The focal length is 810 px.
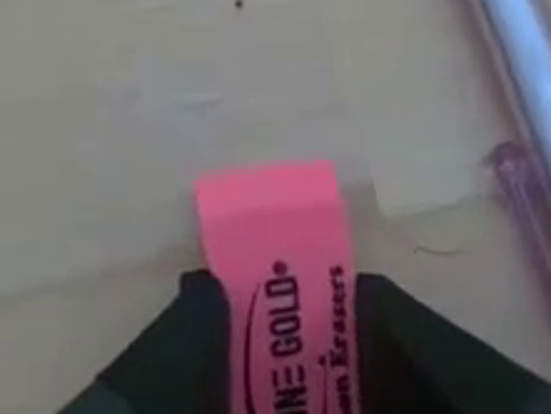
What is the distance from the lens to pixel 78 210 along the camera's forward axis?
10.7cm

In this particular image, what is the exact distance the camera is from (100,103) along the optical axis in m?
0.109

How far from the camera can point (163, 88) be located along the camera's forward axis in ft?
0.361

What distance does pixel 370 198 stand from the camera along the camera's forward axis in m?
0.110

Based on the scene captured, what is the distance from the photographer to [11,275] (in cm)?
10.5

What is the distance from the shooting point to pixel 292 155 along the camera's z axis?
4.32 inches

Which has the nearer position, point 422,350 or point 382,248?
point 422,350

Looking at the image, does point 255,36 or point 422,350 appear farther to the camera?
point 255,36

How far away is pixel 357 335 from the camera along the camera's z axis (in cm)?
10.0

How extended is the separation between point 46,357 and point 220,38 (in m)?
0.049

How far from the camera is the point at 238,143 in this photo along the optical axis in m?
0.110

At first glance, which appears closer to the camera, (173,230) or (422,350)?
(422,350)

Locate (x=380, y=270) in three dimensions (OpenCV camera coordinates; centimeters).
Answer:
(1.4, 0.8, 10.8)

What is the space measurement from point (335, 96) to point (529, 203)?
0.096 feet

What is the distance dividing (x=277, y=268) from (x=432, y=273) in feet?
0.078

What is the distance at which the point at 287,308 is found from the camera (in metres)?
0.096

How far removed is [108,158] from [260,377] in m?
0.036

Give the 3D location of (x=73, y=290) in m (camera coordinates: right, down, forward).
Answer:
(-0.027, 0.011, 0.106)

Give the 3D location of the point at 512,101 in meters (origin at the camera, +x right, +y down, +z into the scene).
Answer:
(0.032, -0.014, 0.110)

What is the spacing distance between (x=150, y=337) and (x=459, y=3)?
0.064 meters
